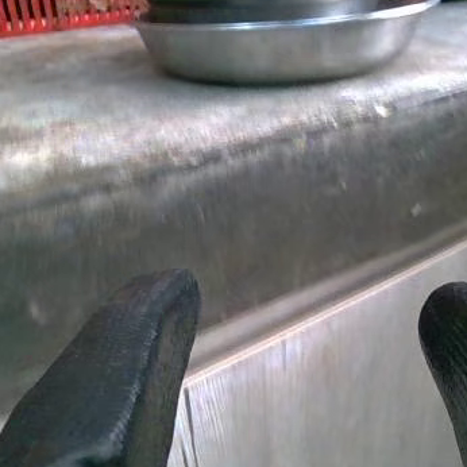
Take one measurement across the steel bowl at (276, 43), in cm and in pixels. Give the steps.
Actual size ≈ 13.1 cm
Edges: (153, 59), (413, 27)
Size in pixels = √((413 − 153)² + (59 − 27)²) = 262 px
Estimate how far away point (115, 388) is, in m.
0.064
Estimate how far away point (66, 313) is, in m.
0.182
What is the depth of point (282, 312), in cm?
24.8
